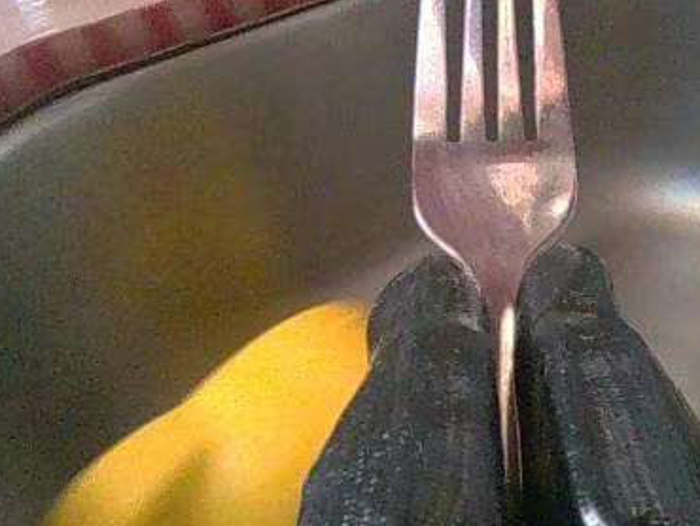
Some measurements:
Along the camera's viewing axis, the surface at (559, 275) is 3.5 in out.
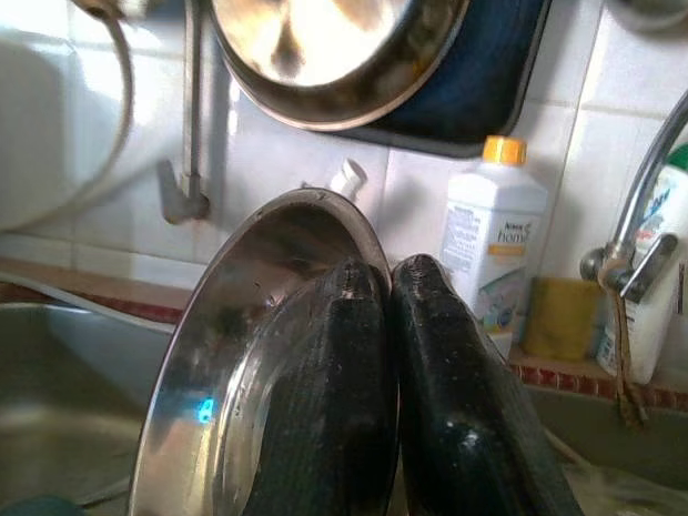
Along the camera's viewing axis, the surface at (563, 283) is 19.0 in out.
